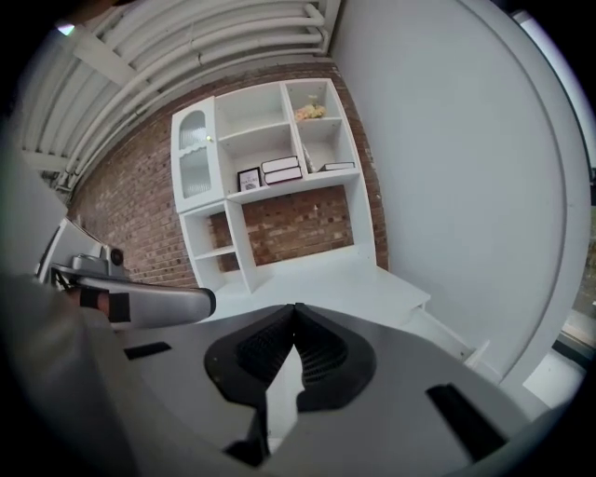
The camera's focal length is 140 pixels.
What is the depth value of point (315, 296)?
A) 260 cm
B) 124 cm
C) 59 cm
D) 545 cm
C
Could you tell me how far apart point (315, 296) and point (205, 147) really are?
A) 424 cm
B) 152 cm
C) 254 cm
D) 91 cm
D
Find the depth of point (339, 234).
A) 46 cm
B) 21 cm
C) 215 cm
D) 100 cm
D
